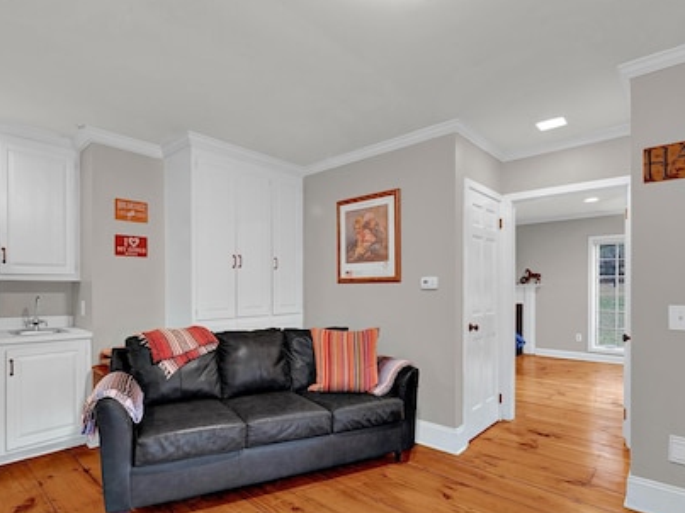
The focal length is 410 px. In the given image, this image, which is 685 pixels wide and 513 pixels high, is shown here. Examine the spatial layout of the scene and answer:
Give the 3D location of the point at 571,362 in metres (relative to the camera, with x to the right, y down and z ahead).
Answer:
(3.77, 1.84, 7.21)

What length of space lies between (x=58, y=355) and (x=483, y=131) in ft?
12.1

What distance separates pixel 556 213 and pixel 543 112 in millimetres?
4464

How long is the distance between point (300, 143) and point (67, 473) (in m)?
3.10

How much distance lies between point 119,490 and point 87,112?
2526 mm

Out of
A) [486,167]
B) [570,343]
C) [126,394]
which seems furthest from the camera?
[570,343]

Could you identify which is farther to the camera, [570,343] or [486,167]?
[570,343]

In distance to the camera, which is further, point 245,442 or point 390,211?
point 390,211

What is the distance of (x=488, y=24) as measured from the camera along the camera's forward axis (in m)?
2.17

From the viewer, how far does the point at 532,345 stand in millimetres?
7916

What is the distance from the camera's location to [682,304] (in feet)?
7.91

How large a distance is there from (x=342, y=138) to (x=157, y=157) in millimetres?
1644

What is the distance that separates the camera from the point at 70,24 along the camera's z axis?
1.93m

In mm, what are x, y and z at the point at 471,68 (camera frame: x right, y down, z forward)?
(708, -1055, 2573)

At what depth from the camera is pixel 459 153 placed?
335 cm

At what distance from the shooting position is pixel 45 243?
9.88 ft

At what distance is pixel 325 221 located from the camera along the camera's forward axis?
4.11m

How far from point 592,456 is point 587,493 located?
27.4 inches

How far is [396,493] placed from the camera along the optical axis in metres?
2.42

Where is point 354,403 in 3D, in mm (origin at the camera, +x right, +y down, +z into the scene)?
(60, 1019, 2727)

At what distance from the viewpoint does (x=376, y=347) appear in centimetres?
337

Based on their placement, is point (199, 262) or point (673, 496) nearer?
point (673, 496)

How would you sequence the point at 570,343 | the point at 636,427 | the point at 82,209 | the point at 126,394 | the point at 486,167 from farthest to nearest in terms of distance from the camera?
the point at 570,343 > the point at 486,167 > the point at 82,209 > the point at 636,427 > the point at 126,394
